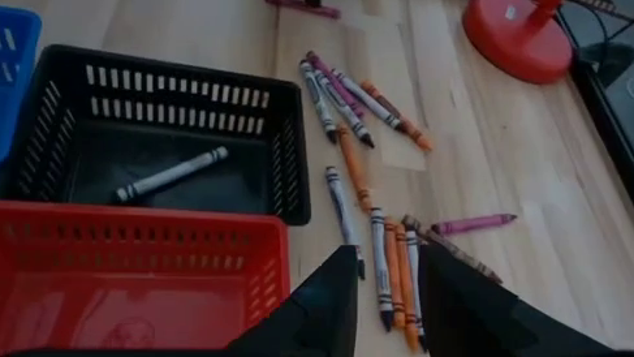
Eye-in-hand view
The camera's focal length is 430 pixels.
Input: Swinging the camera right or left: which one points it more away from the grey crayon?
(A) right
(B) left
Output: (A)
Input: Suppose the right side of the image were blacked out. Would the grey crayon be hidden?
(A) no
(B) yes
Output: (A)
